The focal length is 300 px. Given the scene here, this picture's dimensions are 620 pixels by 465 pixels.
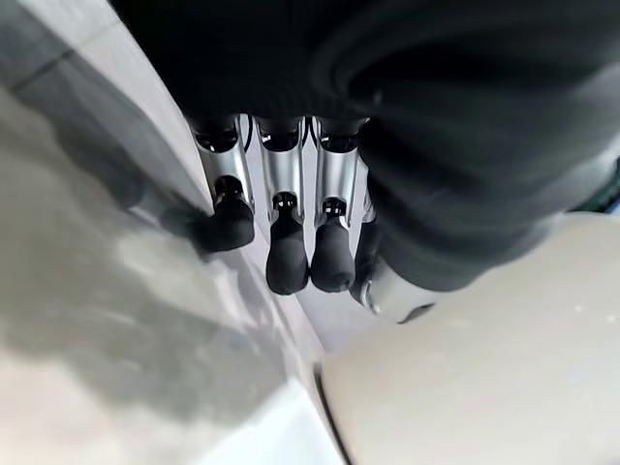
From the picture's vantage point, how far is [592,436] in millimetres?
160

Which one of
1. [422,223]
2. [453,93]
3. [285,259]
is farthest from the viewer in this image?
[285,259]

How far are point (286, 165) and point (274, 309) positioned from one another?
87 mm

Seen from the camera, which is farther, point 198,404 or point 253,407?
point 253,407

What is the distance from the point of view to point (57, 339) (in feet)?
0.16

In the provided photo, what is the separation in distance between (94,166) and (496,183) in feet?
0.30

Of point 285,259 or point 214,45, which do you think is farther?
point 285,259

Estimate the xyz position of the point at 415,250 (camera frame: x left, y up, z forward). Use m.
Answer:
(-0.025, 0.000, 0.078)

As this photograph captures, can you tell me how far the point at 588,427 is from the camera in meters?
0.16

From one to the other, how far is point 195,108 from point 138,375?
2.56 inches

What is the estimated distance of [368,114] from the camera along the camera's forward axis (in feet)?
0.21

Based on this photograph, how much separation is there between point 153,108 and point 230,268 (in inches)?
3.16

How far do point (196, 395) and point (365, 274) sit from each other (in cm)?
6.7

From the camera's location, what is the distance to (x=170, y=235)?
10.0 centimetres

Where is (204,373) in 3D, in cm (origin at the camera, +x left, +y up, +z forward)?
(3.1, -3.5, 8.4)

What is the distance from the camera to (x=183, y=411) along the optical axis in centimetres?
6.9

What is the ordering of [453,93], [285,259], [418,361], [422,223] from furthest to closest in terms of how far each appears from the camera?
[418,361] > [285,259] > [422,223] > [453,93]

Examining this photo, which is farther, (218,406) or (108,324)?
(218,406)

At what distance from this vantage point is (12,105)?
0.200 ft

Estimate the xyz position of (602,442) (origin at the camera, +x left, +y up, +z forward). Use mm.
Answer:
(-153, -104, 158)

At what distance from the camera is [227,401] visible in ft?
0.29

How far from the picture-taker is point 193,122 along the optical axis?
0.351 ft

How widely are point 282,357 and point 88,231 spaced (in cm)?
10.8
